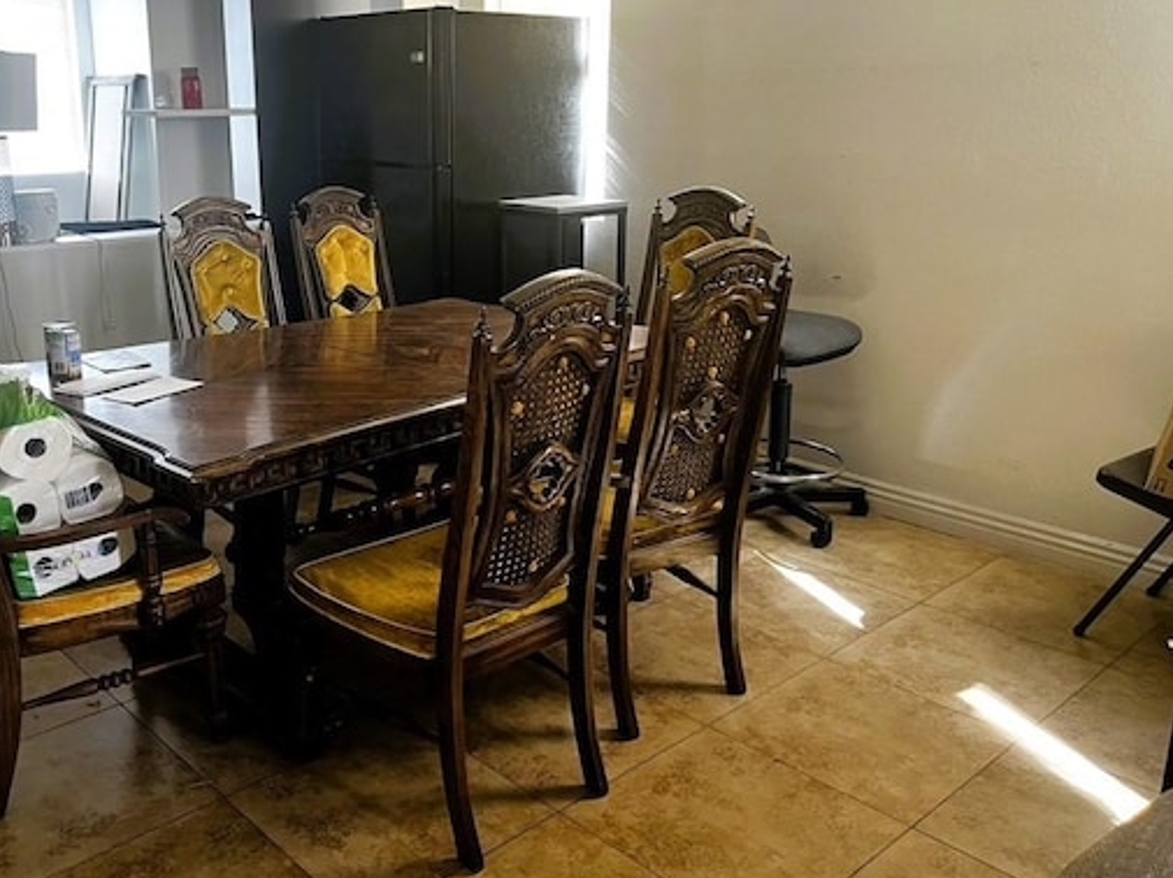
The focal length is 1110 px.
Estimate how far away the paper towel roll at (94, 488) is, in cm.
214.3
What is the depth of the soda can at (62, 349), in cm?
258.4
